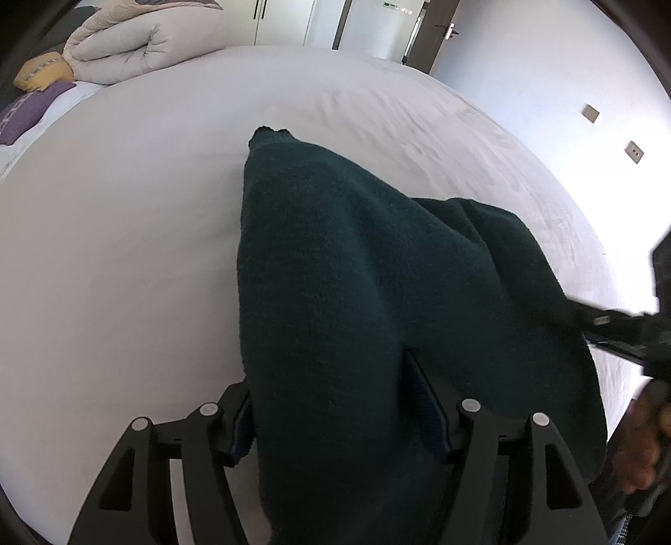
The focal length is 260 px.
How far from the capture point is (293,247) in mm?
99

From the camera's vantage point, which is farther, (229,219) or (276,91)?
(276,91)

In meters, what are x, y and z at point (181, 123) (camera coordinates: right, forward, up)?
(-0.216, 0.263, 0.234)

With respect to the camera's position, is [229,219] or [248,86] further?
[248,86]

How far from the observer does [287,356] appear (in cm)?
8.5

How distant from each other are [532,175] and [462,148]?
26.8 cm

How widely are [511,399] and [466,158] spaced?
425 millimetres

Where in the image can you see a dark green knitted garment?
(336, 294)

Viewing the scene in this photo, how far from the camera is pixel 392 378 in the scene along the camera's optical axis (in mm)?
97

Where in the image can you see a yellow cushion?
(42,73)

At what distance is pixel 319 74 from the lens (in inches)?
18.72

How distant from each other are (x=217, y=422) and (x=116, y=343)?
12.0 centimetres

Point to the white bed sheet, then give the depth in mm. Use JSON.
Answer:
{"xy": [126, 252], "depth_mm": 155}

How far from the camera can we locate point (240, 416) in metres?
0.073

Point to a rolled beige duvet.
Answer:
(126, 42)

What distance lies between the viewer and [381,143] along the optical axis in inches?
12.77

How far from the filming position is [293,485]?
2.73 inches

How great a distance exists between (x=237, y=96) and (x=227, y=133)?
15.9 centimetres

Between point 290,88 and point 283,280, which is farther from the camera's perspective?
point 290,88

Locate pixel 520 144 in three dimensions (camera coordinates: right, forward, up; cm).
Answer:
(60.1, 58.8, 47.1)

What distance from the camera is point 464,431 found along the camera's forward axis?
64 mm

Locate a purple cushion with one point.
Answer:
(29, 113)
